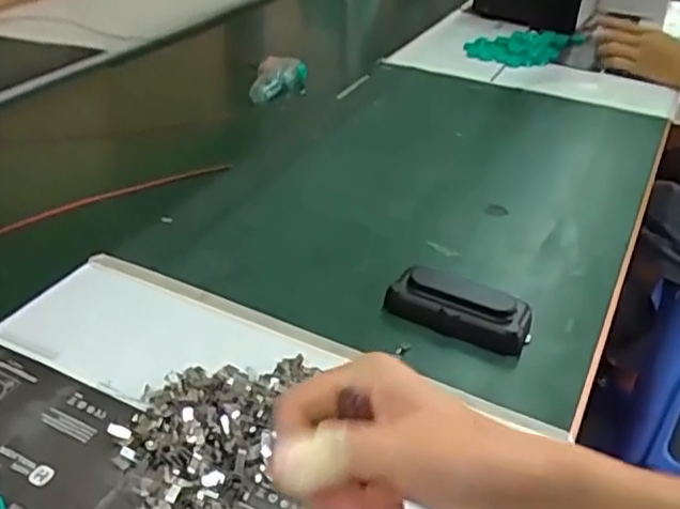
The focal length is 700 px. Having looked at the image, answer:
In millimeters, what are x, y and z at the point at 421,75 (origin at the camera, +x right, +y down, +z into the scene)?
(116, -254, 989)

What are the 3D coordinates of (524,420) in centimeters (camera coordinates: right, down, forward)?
(12.2, 11.0, 46.1)

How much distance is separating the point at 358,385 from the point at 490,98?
2.367 feet

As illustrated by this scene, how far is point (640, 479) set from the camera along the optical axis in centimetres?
32.0

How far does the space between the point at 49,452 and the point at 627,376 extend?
98.9 cm

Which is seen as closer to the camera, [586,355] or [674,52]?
[586,355]

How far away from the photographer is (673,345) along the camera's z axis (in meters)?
1.096

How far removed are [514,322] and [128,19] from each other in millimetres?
1414

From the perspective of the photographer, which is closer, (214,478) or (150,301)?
(214,478)

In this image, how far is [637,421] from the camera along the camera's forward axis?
1130 mm

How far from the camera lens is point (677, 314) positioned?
3.565 feet

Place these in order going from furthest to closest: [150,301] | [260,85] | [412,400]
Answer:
[260,85] > [150,301] > [412,400]

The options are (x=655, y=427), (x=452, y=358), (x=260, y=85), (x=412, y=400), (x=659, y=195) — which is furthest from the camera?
(x=655, y=427)

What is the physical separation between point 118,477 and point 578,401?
30.6 cm

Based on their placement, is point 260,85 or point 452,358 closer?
point 452,358

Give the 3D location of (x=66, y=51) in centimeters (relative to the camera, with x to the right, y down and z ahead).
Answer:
(-45.3, -33.6, 115.6)

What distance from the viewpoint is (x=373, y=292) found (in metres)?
0.564

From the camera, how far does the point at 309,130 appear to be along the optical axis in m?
0.951

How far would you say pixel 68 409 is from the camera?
45.2 centimetres

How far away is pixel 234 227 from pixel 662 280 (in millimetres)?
782

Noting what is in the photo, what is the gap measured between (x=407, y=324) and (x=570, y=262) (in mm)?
177

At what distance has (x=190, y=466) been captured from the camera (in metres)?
0.407

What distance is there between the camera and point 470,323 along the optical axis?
0.515 meters
